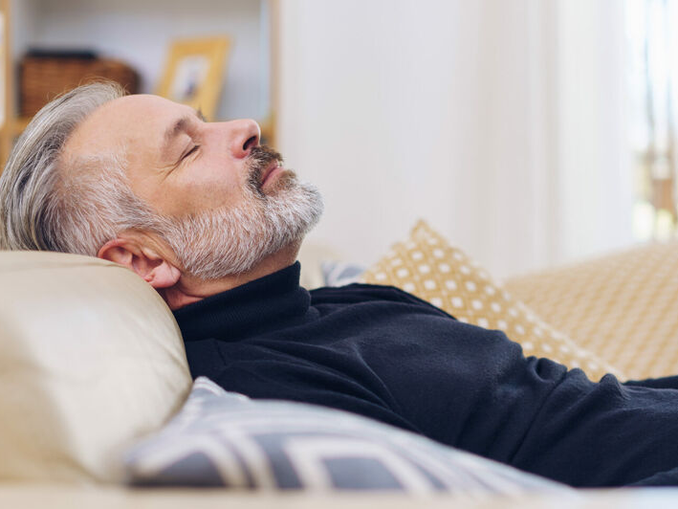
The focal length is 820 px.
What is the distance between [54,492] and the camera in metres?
0.42

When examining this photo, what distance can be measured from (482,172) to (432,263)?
1672 millimetres

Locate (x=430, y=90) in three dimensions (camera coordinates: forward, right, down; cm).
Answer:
(299, 33, -60)

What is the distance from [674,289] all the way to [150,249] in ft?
3.44

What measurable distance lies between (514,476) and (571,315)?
1.14m

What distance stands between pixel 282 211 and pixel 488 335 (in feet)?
1.13

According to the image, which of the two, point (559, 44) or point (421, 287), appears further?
point (559, 44)

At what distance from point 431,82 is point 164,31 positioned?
1.05m

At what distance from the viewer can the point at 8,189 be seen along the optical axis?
3.80ft

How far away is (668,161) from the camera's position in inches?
120

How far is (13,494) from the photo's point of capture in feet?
1.37

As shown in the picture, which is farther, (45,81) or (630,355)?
(45,81)

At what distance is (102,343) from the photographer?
2.00ft

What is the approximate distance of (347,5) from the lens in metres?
3.00

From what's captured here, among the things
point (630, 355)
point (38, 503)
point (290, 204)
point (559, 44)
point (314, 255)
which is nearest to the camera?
point (38, 503)

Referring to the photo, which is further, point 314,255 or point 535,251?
point 535,251

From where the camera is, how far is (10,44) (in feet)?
9.64

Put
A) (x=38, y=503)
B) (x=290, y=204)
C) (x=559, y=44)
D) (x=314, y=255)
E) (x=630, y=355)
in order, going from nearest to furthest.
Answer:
1. (x=38, y=503)
2. (x=290, y=204)
3. (x=630, y=355)
4. (x=314, y=255)
5. (x=559, y=44)

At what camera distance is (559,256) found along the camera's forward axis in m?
2.85

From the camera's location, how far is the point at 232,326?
101cm

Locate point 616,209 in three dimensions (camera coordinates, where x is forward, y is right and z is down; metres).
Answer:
(2.87, 0.98, -0.16)

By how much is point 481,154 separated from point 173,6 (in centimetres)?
131

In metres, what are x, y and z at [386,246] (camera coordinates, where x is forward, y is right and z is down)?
(2.99, 0.17, -0.03)
